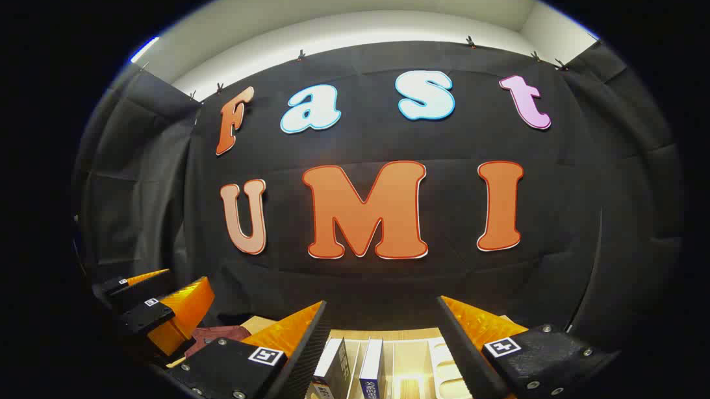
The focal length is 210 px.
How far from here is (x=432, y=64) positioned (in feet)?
2.18

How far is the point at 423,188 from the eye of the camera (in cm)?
61.9

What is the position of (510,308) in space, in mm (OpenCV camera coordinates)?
(627, 501, 559)

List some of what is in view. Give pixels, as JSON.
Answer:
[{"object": "blue-spined book", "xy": [371, 377]}, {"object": "pale-covered book", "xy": [333, 374]}]

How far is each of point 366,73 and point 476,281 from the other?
100.2cm

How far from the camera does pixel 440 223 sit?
0.61 meters

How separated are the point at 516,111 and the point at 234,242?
4.255 feet

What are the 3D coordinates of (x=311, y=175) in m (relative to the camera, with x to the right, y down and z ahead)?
(-0.147, -0.092, 0.689)

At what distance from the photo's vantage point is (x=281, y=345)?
0.08 metres

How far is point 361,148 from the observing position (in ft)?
2.22

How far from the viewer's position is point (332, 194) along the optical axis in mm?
669

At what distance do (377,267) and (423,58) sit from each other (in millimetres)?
976

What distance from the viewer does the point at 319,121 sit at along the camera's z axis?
725mm

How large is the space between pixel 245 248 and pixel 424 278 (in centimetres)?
67.6

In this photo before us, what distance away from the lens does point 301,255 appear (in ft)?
2.25
